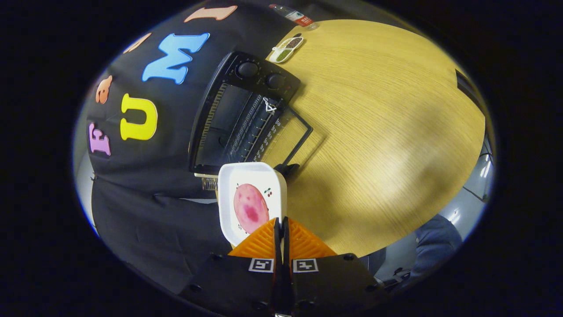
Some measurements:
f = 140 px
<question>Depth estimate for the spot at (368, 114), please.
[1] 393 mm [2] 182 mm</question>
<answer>2</answer>
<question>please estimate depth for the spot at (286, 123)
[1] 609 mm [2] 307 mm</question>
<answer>2</answer>
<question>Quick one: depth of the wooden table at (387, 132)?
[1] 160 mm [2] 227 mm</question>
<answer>1</answer>
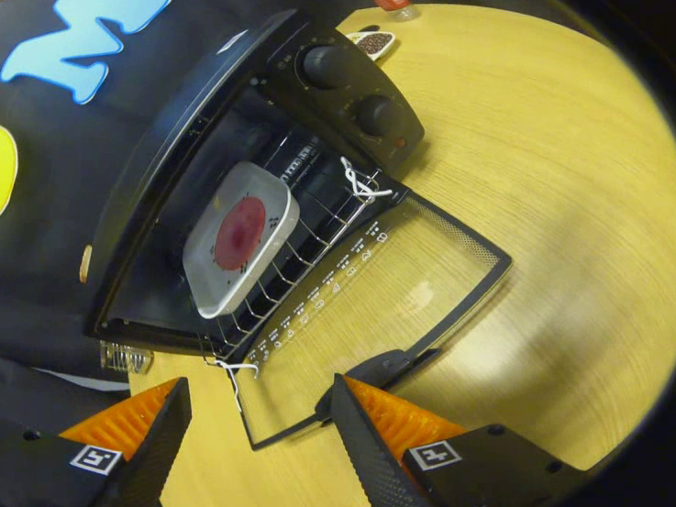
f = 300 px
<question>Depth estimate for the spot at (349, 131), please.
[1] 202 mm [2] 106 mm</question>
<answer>1</answer>
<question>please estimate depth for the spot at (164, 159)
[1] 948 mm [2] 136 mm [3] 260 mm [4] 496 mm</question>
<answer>2</answer>
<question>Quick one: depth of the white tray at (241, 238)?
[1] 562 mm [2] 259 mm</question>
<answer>2</answer>
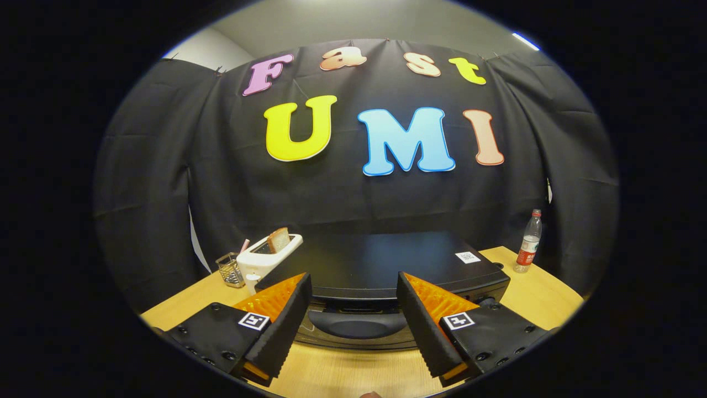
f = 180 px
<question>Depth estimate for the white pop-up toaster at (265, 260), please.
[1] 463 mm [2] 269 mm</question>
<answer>2</answer>
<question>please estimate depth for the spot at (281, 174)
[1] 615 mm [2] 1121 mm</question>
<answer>1</answer>
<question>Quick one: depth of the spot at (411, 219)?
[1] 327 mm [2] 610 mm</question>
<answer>2</answer>
